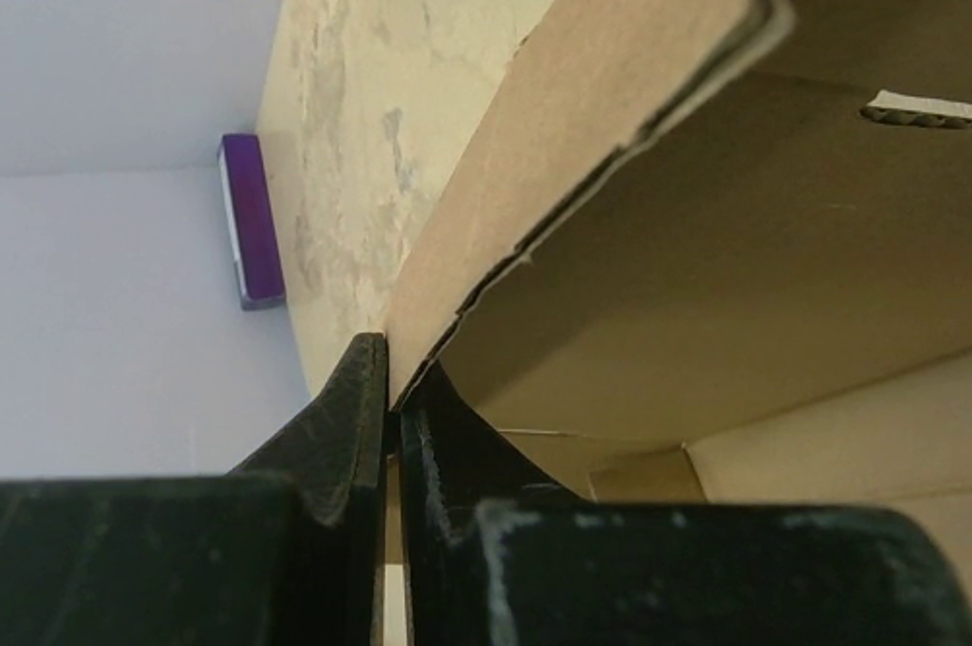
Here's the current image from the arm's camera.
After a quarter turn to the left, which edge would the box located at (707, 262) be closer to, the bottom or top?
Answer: Top.
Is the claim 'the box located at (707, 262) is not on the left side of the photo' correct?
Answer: Yes.
